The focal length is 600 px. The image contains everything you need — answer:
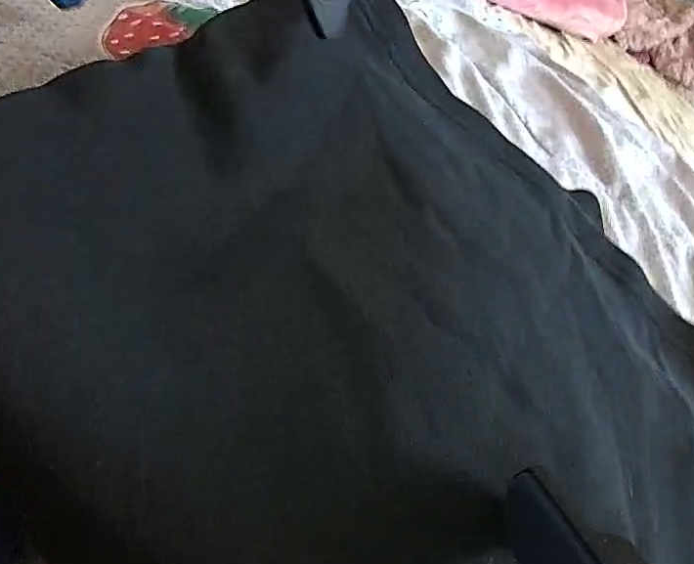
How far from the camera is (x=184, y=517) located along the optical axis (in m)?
0.083

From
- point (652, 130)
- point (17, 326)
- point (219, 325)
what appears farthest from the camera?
point (652, 130)

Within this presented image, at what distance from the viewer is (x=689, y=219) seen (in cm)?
38.1

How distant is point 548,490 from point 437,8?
0.365 m

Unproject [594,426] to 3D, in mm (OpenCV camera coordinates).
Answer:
(63, 35, 140)

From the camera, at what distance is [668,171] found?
16.29 inches

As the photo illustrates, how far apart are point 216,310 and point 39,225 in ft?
0.121

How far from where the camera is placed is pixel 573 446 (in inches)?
5.14

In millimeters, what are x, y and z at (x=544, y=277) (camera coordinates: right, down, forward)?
(58, -2, 170)

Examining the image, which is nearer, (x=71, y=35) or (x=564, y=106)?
(x=71, y=35)

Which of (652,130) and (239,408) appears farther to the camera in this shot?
(652,130)

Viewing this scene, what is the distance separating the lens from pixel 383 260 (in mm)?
136

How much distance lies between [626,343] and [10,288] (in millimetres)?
171

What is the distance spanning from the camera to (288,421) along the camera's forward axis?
0.102 metres

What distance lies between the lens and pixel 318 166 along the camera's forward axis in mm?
148

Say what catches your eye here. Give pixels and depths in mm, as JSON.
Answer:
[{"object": "black garment", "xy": [289, 348], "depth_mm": 111}]

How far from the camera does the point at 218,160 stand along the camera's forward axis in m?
0.134

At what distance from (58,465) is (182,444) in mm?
20
